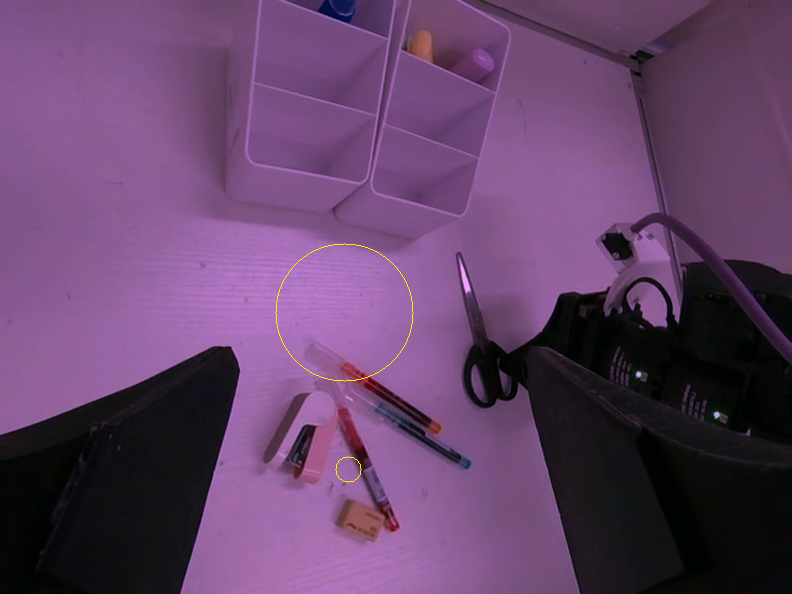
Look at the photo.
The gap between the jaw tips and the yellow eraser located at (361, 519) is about 279 millimetres.
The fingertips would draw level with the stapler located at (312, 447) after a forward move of 62 millimetres.
